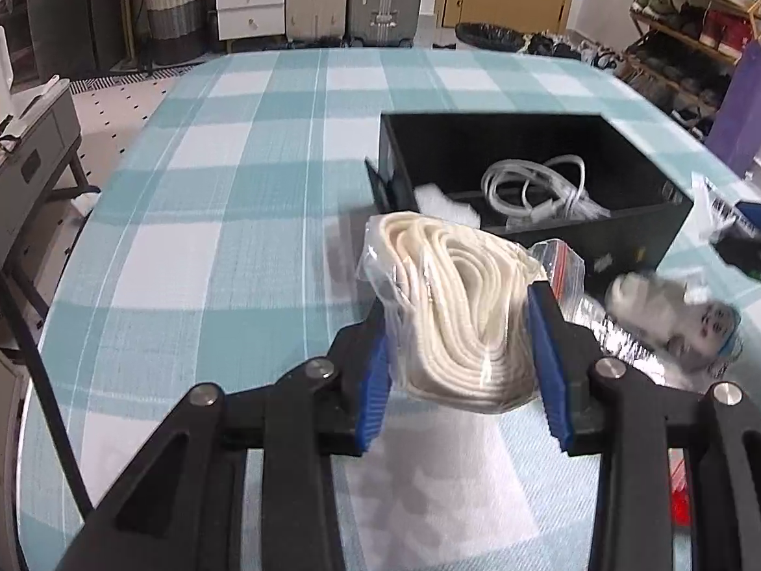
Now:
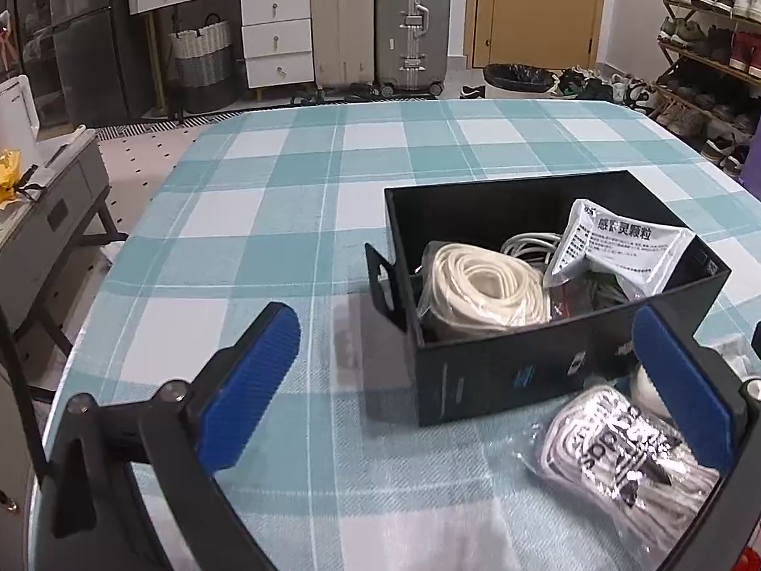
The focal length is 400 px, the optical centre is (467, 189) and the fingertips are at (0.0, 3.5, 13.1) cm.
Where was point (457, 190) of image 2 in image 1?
[447, 117]
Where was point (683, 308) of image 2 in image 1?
[649, 231]
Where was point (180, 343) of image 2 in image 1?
[174, 265]
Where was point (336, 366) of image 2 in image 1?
[329, 279]
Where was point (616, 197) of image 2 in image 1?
[588, 137]
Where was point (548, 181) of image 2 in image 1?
[529, 117]
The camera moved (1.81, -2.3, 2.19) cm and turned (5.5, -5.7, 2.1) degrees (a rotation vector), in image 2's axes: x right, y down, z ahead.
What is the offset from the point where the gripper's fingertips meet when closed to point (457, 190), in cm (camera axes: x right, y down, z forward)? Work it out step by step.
Match in image 1: (447, 117)
Lens distortion: small
With the camera's turn undone = (447, 117) rotated by (-5.5, 5.7, -2.1) degrees = (485, 156)
Disparity in y = 156 - 190 = -34 px
Pixels from centre = 156 - 189 = -33 px
Depth = (focal length × move down - pixels from centre × move ahead) / disparity = (400 × (-2.3) - (-33) × 2.19) / (-34) = (-920 - (-72.27)) / (-34) = -847.73 / (-34) = 24.9 cm
Right of the camera = (x - centre x) × depth / focal length = (457 - 467) × 24.9 / 400 = -0.6 cm
Down from the camera = (y - centre y) × depth / focal length = (190 - 189) × 24.9 / 400 = 0.1 cm
From the fingertips = (right, down, depth) - fingertips = (-0.6, 0.1, 24.9) - (0.0, 3.5, 13.1) = (-0.6, -3.4, 11.8) cm
Would closing now pinch that exact spot? no
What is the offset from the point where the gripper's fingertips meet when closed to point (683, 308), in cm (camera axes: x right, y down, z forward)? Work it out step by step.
Match in image 1: (649, 231)
Lens distortion: too large to triangulate
Depth ≈ 18.4 cm
Right of the camera ≈ 11.5 cm
Down from the camera ≈ 6.3 cm
From the fingertips = (right, down, depth) - fingertips = (11.5, 6.3, 18.4) - (0.0, 3.5, 13.1) = (11.5, 2.8, 5.3) cm
Would closing now pinch that exact spot? no
